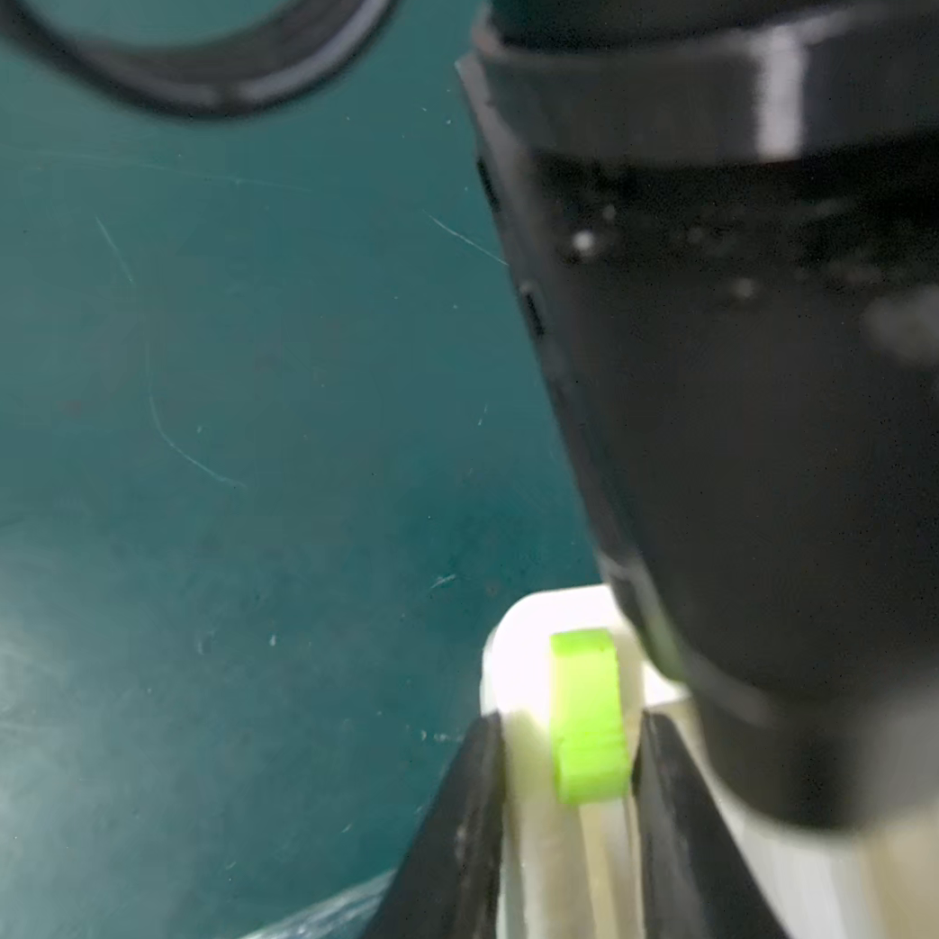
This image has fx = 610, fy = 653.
Input: Set the gripper width for the green slider: how wide is it? In cm, please.
Output: Best guess: 1.2 centimeters.
